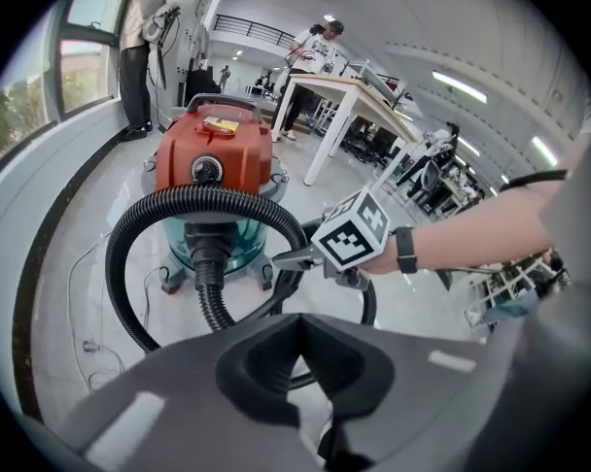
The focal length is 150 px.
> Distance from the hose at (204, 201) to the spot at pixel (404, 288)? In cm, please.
That's roughly 104.9 cm.
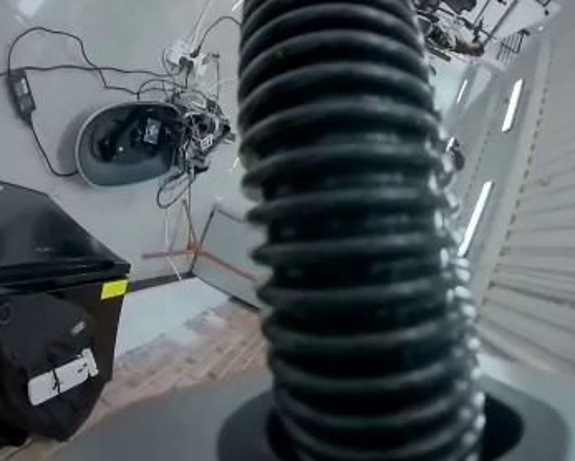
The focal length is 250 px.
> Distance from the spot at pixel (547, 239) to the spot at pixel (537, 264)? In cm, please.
That's roughly 28.4 cm.
